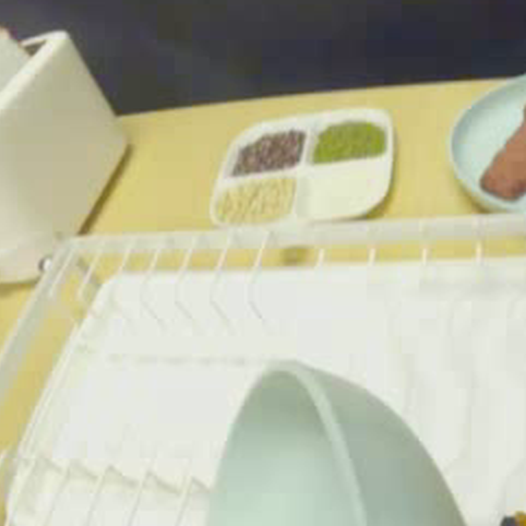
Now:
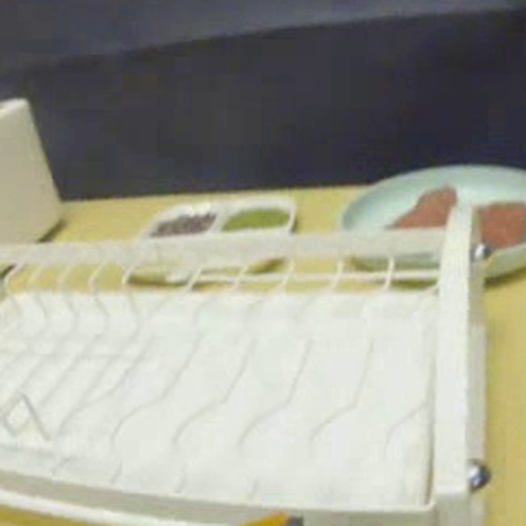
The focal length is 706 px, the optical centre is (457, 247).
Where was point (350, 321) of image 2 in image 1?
[488, 290]
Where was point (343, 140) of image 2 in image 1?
[429, 28]
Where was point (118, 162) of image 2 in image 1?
[176, 68]
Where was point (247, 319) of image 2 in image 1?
[379, 292]
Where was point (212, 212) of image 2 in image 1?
[298, 131]
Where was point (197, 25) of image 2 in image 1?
out of view
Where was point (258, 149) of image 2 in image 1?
[331, 41]
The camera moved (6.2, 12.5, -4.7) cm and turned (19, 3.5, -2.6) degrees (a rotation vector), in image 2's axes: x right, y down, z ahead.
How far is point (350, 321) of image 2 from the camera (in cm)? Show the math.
In image 1: (488, 290)
Lens distortion: too large to triangulate
Depth ≈ 47.6 cm
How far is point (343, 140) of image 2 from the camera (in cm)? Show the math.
In image 1: (429, 28)
Lens distortion: too large to triangulate
Depth ≈ 83.9 cm
